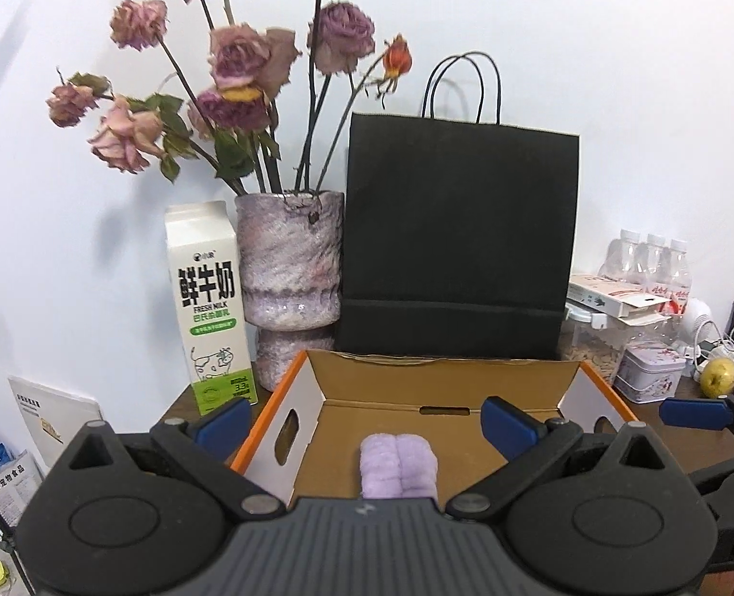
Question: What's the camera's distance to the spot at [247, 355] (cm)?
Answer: 38.0 cm

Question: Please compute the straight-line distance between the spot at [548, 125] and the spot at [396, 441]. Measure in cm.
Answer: 45.1 cm

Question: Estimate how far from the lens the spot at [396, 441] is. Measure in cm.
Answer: 27.7 cm

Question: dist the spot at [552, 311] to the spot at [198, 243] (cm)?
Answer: 38.2 cm

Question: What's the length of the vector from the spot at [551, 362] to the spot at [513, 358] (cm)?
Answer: 4.6 cm

